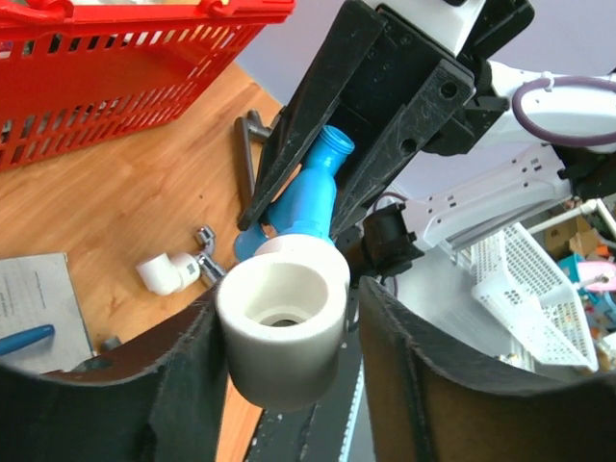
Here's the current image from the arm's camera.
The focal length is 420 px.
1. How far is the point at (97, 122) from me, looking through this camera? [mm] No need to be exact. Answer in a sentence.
In camera coordinates, the point at (97, 122) has a depth of 438 millimetres.
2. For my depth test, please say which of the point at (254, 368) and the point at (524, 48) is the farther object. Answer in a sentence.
Depth comparison of the point at (254, 368) and the point at (524, 48): the farther is the point at (524, 48).
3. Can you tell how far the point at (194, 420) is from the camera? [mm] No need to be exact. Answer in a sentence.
Measured from the camera, the point at (194, 420) is 89 millimetres away.
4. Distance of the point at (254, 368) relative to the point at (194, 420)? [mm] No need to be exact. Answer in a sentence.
The point at (194, 420) and the point at (254, 368) are 25 millimetres apart.
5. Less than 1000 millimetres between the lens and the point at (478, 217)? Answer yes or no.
yes
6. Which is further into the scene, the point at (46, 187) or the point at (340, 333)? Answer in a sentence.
Between the point at (46, 187) and the point at (340, 333), the greater distance from the camera belongs to the point at (46, 187).
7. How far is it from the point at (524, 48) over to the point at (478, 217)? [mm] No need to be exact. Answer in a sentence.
A straight line from the point at (524, 48) to the point at (478, 217) would be 338 millimetres long.
